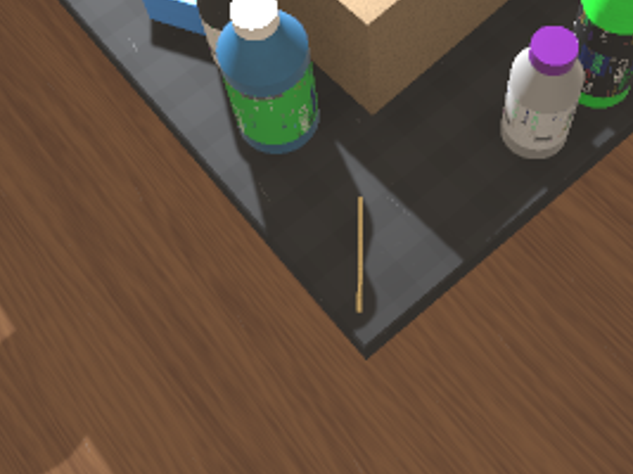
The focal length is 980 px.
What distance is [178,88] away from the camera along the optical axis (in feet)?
2.441

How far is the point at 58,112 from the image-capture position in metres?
1.468

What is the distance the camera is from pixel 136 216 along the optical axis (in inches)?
54.85

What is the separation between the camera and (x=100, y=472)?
1267 mm

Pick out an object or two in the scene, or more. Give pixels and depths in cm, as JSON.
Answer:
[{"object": "bottle", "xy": [619, 13], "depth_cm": 60.2}]

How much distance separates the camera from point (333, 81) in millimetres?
736

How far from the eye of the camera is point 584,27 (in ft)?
2.096
